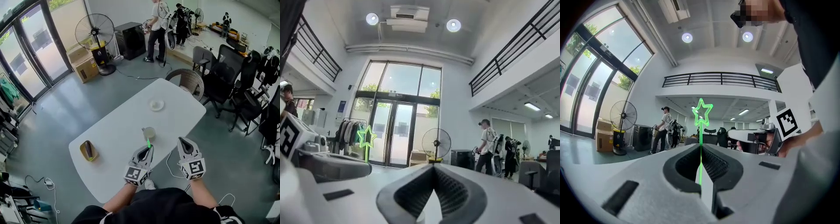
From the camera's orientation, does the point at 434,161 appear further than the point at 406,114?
No

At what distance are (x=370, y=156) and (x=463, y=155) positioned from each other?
3243mm

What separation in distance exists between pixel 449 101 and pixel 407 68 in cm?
252.8

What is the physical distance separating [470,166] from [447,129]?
147.0cm

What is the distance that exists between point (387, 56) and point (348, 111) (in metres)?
2.974

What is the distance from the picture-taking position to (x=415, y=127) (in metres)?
3.442

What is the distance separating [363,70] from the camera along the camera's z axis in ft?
12.620

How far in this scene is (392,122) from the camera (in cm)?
345.8

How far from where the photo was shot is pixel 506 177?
6.112ft

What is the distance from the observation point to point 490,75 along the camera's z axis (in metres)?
2.520

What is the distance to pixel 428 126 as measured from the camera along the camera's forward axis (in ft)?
11.405

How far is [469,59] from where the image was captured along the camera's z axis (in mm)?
3696

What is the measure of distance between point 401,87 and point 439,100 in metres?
1.710

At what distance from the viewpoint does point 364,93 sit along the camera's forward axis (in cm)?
365.8

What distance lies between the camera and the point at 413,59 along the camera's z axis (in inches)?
158.71

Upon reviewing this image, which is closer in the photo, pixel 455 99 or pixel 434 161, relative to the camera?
pixel 434 161

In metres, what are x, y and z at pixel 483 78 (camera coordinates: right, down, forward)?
(2.406, -1.347, 2.944)

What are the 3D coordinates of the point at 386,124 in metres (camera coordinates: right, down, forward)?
(-1.312, 0.472, 3.422)

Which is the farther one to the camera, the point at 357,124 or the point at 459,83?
the point at 459,83

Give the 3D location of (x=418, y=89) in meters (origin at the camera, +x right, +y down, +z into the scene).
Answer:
(-0.073, -0.955, 3.867)

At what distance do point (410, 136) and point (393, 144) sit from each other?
67.5cm
